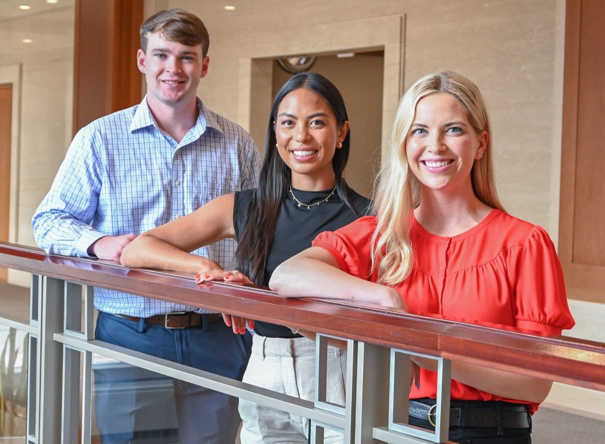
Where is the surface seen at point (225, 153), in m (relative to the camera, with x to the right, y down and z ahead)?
(-0.27, -0.24, 2.43)

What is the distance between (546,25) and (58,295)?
3.87m

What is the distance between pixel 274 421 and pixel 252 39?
5.20 metres

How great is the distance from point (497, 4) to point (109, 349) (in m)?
4.03

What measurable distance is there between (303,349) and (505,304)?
485 millimetres

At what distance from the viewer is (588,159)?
4344 millimetres

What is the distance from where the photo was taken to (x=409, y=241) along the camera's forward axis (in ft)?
5.20

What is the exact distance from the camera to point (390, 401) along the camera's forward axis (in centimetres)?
101

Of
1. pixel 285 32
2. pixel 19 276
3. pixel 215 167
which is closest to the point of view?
pixel 19 276

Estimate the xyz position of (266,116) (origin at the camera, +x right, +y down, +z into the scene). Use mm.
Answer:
(-320, -936, 6156)

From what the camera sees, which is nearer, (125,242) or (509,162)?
(125,242)

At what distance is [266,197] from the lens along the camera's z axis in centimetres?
202

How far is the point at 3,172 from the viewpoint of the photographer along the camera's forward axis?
24.3 ft

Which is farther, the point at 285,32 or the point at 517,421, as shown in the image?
the point at 285,32

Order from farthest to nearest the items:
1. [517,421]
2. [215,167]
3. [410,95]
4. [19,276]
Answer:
[215,167] > [19,276] > [410,95] > [517,421]

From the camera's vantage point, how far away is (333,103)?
6.56ft

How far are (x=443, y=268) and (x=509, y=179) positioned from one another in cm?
343

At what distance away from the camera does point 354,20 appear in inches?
213

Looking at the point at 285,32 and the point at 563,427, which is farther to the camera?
the point at 285,32

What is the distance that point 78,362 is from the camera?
1730 mm

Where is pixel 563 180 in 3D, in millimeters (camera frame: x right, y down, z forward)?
(1674, -264, 4465)

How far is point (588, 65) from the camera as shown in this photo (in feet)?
14.2

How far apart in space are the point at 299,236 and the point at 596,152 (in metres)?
3.04
